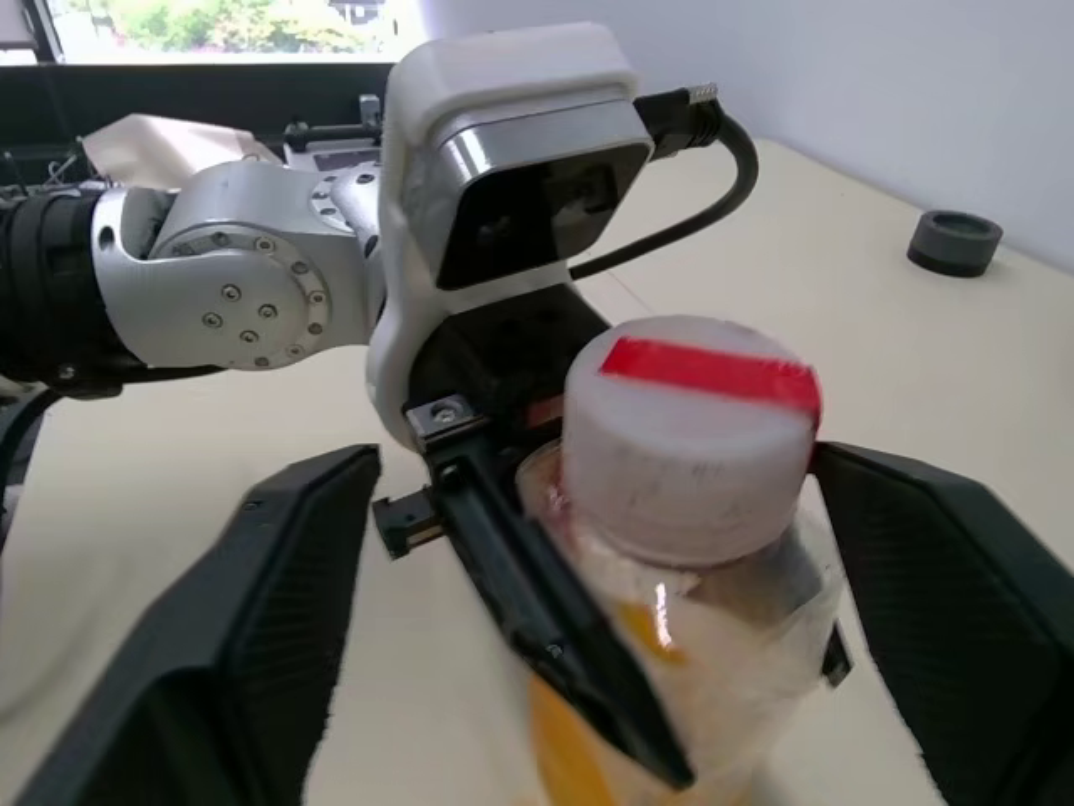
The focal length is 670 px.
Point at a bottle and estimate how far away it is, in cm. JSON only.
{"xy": [665, 494], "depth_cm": 9.8}
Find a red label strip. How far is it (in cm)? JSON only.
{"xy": [777, 382], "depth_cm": 10.2}
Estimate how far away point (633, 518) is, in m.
0.10
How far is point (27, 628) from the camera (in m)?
0.26
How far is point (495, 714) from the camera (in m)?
0.24
